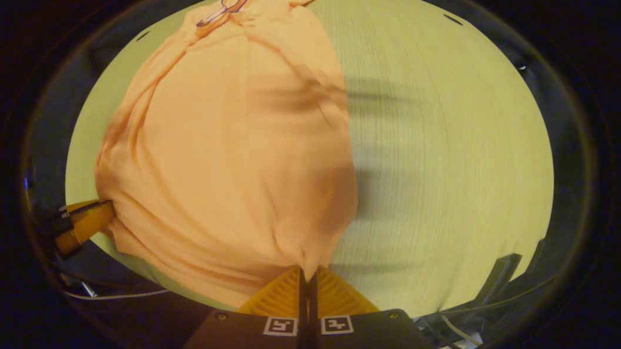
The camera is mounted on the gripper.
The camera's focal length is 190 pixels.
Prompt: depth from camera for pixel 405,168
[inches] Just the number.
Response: 5.3

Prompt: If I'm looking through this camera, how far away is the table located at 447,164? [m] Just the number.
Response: 0.132

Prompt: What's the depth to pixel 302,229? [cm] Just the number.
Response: 13.2

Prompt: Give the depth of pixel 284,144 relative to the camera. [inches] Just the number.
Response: 5.4

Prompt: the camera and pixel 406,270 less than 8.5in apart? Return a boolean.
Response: true

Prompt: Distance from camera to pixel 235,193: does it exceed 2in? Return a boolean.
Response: true

